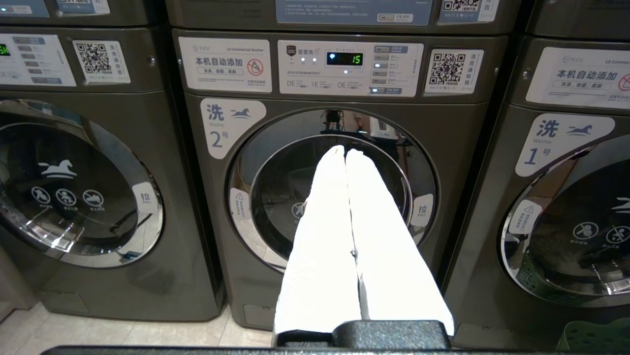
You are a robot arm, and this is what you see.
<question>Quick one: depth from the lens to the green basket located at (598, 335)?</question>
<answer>The camera is 33.6 in from the green basket located at (598, 335).</answer>
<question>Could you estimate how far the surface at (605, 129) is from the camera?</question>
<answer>That's 25.3 in.</answer>
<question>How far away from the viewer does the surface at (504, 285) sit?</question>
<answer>It's 35.6 in away.</answer>
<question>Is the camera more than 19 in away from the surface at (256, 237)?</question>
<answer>yes</answer>
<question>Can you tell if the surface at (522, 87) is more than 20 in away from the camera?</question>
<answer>yes</answer>
